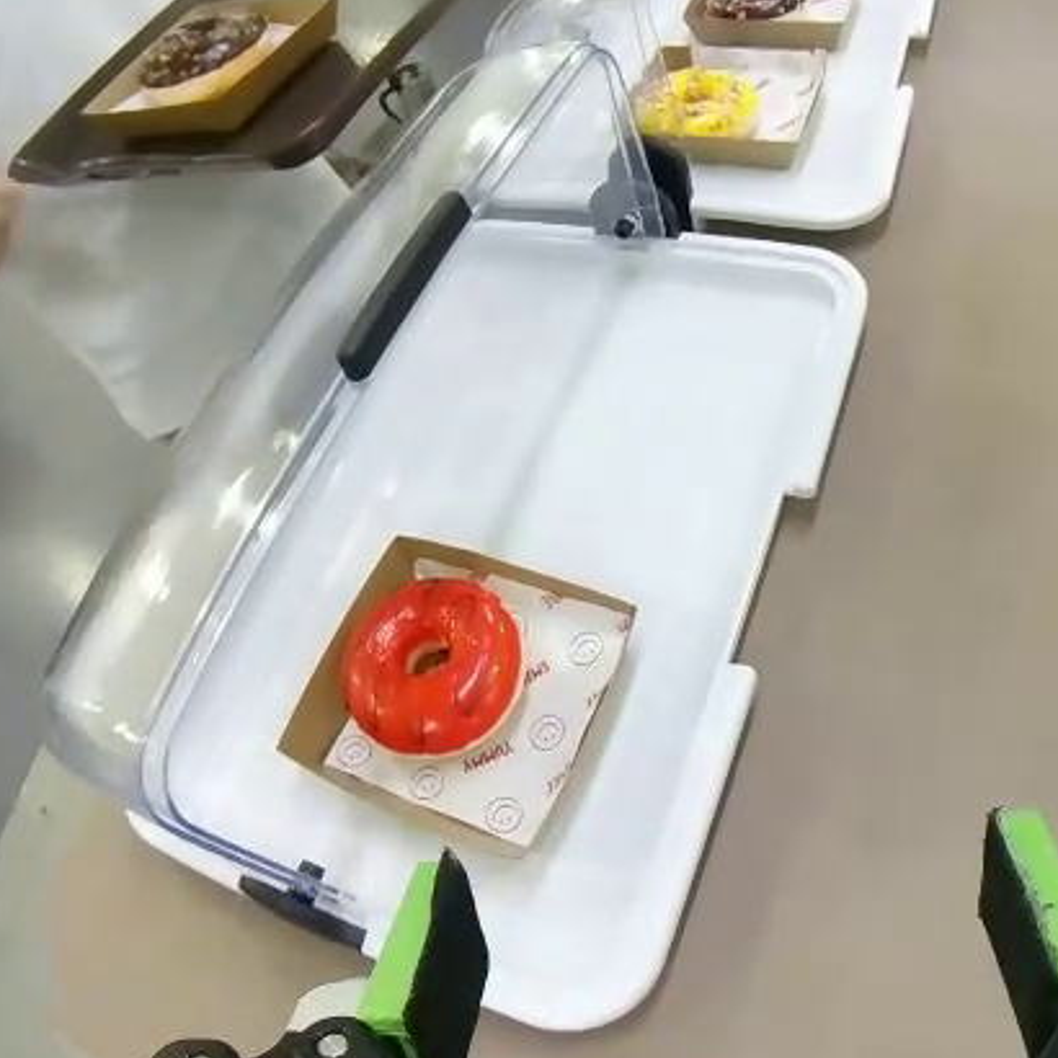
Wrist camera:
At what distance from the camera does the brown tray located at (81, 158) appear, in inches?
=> 15.3 inches
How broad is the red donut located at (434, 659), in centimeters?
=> 8.2 centimeters
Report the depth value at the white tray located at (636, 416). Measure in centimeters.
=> 52.4 centimeters
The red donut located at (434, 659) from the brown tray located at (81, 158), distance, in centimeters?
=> 32.0 centimeters
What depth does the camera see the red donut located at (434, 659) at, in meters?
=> 0.420 meters
